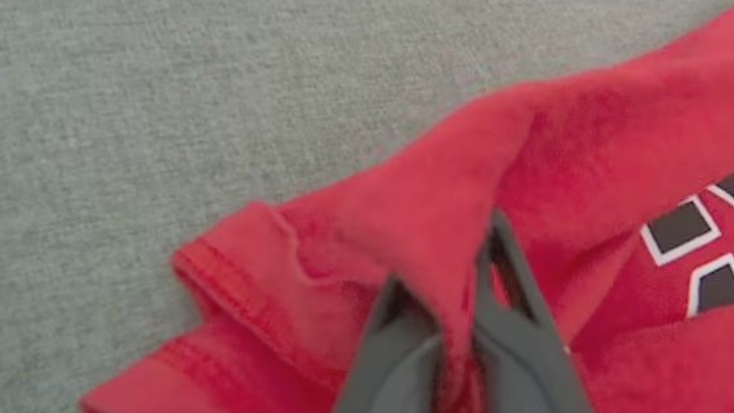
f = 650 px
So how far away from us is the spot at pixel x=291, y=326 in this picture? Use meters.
About 0.13 meters.
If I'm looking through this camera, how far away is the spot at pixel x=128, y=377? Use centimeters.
Estimated at 13 centimeters.
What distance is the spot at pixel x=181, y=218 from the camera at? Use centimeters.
Somewhere near 15 centimeters.
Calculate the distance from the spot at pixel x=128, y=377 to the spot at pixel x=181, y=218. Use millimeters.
Estimated: 36 millimeters.
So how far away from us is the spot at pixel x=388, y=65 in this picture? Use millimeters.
I'd estimate 182 millimeters.
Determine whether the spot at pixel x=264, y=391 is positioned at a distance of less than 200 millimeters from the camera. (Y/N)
Y
